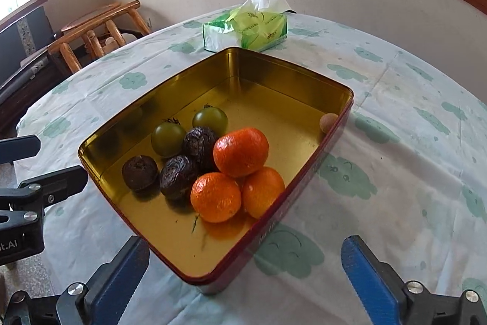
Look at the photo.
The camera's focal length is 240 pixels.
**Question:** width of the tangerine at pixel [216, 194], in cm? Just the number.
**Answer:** 3.6

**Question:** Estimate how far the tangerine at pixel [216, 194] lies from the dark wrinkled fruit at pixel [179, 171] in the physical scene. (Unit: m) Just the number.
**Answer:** 0.041

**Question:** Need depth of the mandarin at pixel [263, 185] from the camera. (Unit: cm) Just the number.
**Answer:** 17.6

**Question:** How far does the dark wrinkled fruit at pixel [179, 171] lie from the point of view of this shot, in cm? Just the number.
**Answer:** 18.8

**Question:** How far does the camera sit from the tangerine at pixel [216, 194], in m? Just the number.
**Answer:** 0.169

